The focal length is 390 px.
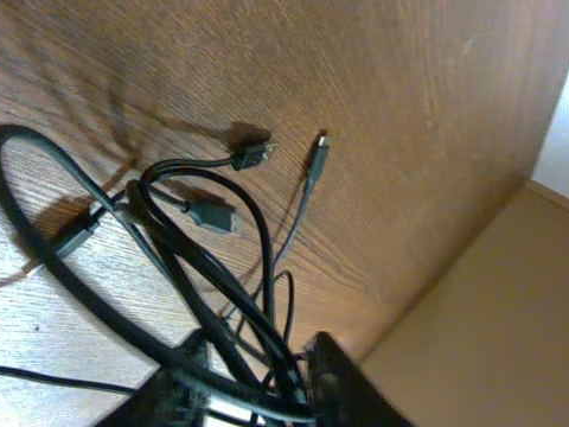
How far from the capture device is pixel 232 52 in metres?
0.17

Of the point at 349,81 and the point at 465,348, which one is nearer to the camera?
the point at 349,81

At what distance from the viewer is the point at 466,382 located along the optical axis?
31.87 inches

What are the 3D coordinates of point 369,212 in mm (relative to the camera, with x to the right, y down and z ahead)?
(81, -1, 373)

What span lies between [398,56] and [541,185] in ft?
2.63

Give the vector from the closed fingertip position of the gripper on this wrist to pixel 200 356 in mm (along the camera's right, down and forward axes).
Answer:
(-13, -4, -14)

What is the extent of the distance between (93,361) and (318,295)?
0.804 feet

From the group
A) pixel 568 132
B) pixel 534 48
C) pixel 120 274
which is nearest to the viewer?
pixel 120 274

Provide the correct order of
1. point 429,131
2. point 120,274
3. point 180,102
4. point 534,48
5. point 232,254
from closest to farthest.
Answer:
point 180,102, point 120,274, point 232,254, point 429,131, point 534,48

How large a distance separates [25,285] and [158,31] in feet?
0.41

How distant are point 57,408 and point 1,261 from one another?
13.7 centimetres

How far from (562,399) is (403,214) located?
1.983ft

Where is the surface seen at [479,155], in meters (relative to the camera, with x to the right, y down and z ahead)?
(0.250, -0.074, 0.504)

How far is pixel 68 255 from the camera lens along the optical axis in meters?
0.17

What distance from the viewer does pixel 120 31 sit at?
13.1 cm

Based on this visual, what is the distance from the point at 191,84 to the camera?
16.2 cm

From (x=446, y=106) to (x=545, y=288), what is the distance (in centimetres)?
66.8

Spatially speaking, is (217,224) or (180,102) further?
(217,224)

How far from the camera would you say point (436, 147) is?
1.274ft

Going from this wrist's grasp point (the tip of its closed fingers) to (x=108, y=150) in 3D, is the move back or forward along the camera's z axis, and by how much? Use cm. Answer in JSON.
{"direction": "forward", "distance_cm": 6.0}

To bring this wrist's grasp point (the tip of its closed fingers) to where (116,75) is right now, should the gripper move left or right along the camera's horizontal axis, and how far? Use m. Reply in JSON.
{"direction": "left", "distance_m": 0.057}

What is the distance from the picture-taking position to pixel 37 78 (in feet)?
0.40

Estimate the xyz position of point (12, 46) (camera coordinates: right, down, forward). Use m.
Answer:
(-0.083, -0.051, 0.113)

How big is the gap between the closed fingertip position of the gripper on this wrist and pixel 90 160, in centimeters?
10.8

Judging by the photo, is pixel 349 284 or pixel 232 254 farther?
pixel 349 284

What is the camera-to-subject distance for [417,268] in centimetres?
66.2

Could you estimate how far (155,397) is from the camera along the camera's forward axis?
6.1 cm
